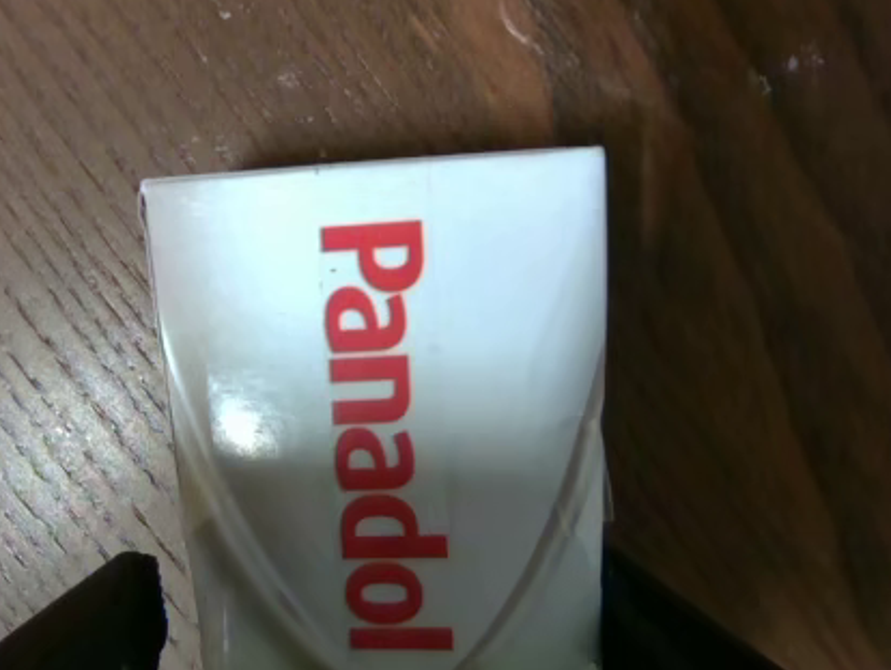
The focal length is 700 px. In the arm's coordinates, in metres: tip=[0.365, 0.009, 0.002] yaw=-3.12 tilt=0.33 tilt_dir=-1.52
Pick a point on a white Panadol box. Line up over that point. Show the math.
White Panadol box: pixel (379, 425)
Spot straight below the gripper: (344, 586)
Offset right in the image ~ 0.004 m
Offset up in the image ~ 0.027 m
Image right, in the arm's axes = (cos(yaw), sin(yaw)) = (cos(-3.12), sin(-3.12)) = (-1.000, -0.022)
Image up, in the arm's axes = (-sin(yaw), cos(yaw)) = (0.022, -1.000)
Move = offset right * image right + offset up * image up = 0.004 * (-1.000, -0.022) + 0.027 * (0.022, -1.000) = (-0.003, -0.027) m
Target = tip + move = (0.365, 0.009) + (-0.003, -0.027) = (0.362, -0.018) m
Length of the move = sqrt((-0.003)**2 + (-0.027)**2) = 0.027 m
Already lined up (within 0.02 m)? 0.027 >= 0.02, so no
